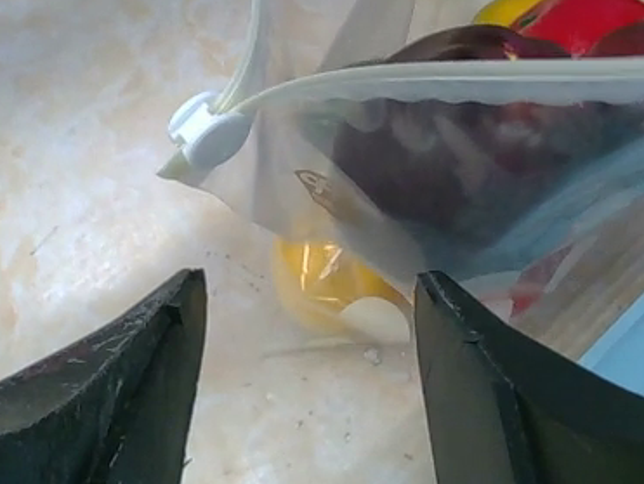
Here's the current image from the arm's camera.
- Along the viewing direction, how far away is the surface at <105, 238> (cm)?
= 35.4
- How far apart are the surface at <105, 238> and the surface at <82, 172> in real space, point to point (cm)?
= 4.2
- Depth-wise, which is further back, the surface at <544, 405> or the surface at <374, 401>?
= surface at <374, 401>
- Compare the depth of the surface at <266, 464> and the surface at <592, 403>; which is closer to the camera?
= surface at <592, 403>
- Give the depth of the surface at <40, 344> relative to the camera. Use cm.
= 33.6
